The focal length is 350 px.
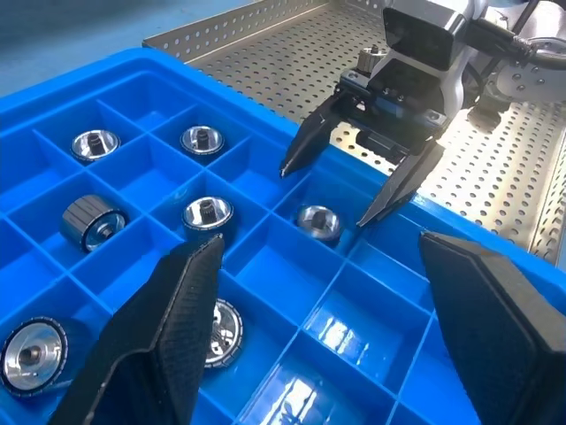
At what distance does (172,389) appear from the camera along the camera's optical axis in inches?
2.50

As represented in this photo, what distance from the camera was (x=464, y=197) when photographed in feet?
1.105

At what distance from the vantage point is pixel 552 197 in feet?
1.121

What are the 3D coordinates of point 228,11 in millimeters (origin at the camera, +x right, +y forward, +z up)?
(-68, 418, 249)

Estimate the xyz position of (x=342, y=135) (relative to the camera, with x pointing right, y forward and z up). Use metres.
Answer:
(0.060, 0.358, 0.083)

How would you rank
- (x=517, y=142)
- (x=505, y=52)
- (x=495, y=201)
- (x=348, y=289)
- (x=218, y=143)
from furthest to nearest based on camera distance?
1. (x=517, y=142)
2. (x=495, y=201)
3. (x=218, y=143)
4. (x=348, y=289)
5. (x=505, y=52)

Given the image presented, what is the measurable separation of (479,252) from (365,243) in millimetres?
174

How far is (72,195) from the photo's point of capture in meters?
0.222

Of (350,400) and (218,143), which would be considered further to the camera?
(218,143)

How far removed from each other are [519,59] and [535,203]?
226 millimetres

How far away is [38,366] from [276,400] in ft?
0.385

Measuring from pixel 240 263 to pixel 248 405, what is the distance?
83mm

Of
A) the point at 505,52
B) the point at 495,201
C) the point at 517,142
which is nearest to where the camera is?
the point at 505,52

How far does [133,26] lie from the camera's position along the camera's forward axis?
0.435 meters

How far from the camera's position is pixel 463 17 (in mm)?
165

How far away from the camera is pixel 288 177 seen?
265mm

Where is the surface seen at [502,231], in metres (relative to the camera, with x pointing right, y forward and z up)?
(0.202, 0.316, -0.015)

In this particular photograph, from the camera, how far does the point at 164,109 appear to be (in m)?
0.300

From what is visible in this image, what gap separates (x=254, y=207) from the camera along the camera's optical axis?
232 millimetres

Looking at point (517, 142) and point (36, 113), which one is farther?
point (517, 142)

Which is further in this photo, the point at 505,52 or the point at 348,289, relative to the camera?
the point at 348,289

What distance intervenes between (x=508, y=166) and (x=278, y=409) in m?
0.359

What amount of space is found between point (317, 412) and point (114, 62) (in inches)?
11.13
